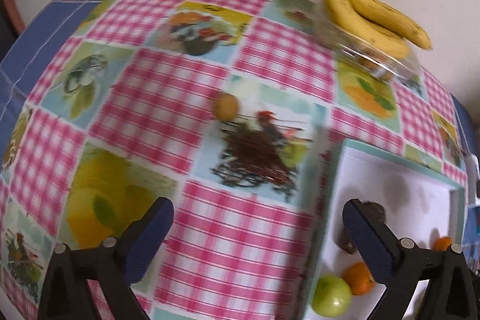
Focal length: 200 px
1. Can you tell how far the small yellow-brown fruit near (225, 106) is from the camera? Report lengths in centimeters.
18.0 centimeters.
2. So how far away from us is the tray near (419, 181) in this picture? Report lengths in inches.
8.5 inches.
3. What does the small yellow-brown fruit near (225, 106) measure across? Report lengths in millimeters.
25 millimeters.
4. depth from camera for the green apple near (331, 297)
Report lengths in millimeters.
119 millimeters.
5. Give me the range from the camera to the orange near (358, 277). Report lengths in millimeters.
137 millimeters.
